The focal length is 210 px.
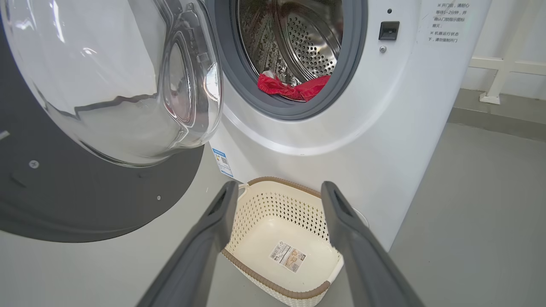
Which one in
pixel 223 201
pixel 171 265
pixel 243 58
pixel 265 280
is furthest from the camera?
pixel 243 58

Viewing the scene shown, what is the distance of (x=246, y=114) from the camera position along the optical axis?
0.548 meters

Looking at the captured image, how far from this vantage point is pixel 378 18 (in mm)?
270

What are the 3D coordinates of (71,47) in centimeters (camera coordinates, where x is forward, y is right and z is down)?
(18.9, -19.1, -11.8)

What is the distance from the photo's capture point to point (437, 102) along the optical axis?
10.54 inches

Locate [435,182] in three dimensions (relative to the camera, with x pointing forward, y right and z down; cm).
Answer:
(68.8, 54.8, 3.6)

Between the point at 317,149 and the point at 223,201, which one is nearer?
the point at 223,201

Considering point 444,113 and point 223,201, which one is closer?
point 223,201

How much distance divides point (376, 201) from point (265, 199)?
0.993 feet

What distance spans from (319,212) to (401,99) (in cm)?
32.6

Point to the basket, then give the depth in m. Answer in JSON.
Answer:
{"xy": [273, 205], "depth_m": 0.627}

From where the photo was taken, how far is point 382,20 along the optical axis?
268 millimetres

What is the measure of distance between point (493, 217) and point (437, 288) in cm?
30.6

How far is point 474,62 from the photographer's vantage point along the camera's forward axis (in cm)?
87.6

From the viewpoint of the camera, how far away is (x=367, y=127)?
13.67 inches

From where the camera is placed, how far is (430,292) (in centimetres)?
45.1

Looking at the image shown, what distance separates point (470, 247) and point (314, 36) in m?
0.758

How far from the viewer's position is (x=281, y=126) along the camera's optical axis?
0.497 metres
